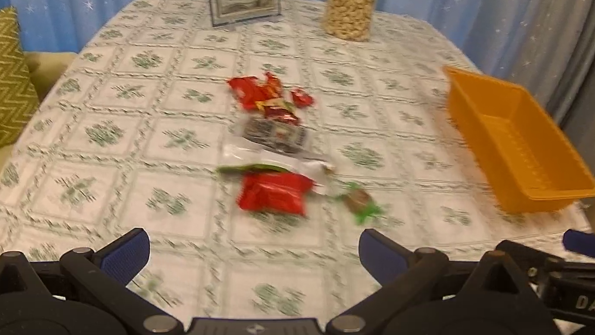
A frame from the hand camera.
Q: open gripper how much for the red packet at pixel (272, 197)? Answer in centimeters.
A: I'd estimate 4 cm.
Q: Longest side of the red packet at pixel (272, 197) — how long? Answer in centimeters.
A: close to 6 cm
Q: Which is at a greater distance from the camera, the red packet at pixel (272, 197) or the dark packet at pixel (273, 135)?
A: The dark packet lies farther out.
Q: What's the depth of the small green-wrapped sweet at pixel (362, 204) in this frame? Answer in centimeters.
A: 29 cm from the camera.
